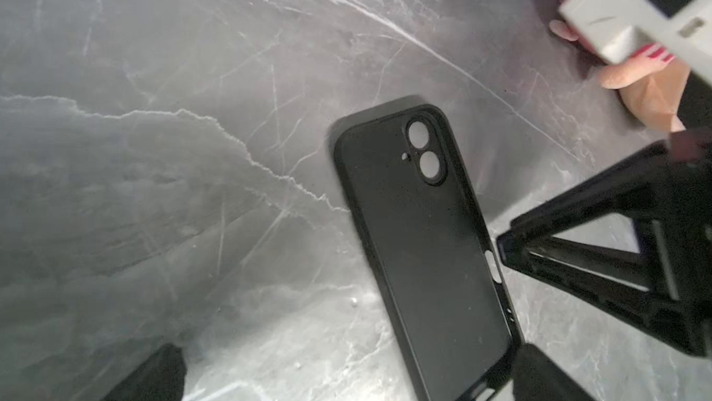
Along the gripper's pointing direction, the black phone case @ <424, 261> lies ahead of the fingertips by 88 mm.
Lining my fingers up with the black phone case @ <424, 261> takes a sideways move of 41 mm right.
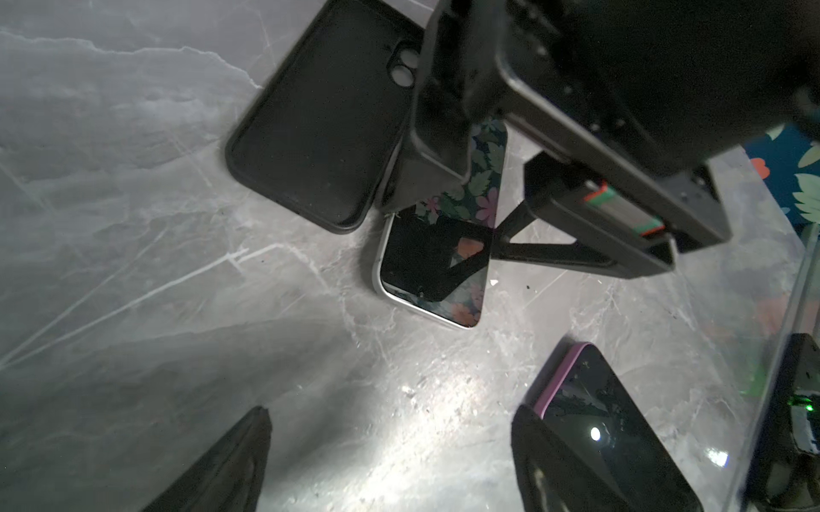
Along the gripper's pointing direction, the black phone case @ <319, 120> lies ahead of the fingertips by 121 mm.
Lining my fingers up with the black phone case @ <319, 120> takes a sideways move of 41 mm left.
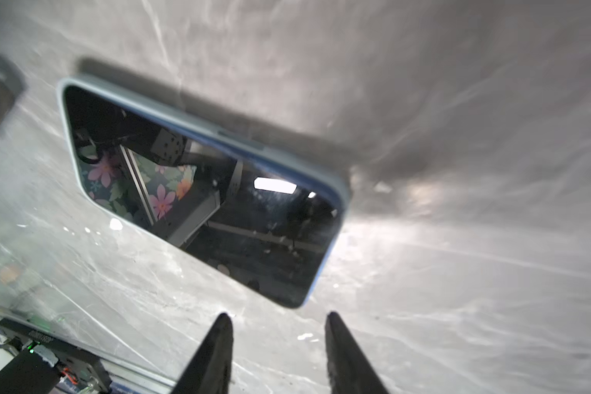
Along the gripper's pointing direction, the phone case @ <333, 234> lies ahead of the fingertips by 36 mm.
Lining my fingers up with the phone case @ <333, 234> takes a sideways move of 30 mm right.
